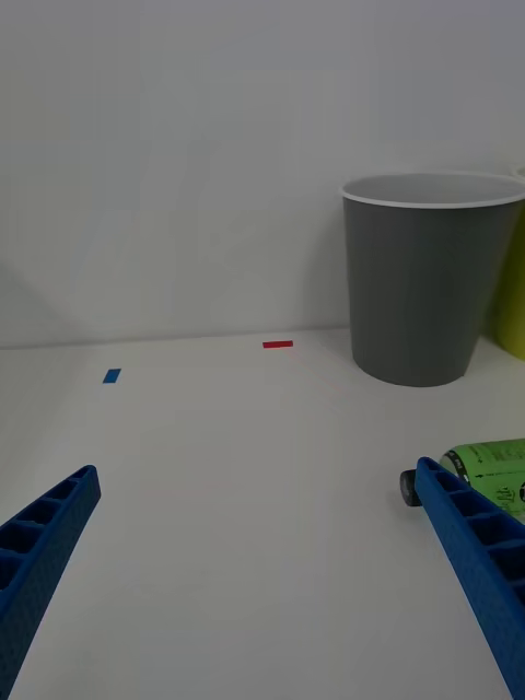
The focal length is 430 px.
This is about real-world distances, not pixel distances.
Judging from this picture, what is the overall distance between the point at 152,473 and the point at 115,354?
27.1 centimetres

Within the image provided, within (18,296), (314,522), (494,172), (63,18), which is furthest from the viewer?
(18,296)

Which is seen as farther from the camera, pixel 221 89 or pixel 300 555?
pixel 221 89

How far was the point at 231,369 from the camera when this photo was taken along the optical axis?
1.977 feet

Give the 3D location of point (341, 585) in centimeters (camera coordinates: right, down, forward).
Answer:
(6.2, 17.9, 32.8)

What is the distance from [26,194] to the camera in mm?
571

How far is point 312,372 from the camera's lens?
58.5cm

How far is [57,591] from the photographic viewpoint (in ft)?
1.097

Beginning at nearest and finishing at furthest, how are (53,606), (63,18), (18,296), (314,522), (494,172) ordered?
(53,606) → (314,522) → (63,18) → (494,172) → (18,296)

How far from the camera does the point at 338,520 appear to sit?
0.380 m

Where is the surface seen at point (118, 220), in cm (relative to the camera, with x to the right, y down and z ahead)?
(-19.7, -18.2, 59.2)

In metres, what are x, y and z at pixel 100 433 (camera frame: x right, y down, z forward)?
(-0.187, 0.095, 0.498)

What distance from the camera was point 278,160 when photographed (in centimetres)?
56.1

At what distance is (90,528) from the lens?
38.4 cm

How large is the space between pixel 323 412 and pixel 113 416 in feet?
0.837

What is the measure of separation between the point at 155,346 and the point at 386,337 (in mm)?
351

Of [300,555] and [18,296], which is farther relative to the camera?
[18,296]

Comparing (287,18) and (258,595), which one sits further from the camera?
(287,18)

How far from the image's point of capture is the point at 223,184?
22.58 inches

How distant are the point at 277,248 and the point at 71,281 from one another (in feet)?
1.010

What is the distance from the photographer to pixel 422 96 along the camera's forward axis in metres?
0.528

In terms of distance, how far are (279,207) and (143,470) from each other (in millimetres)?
383

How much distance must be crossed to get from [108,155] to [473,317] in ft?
1.621
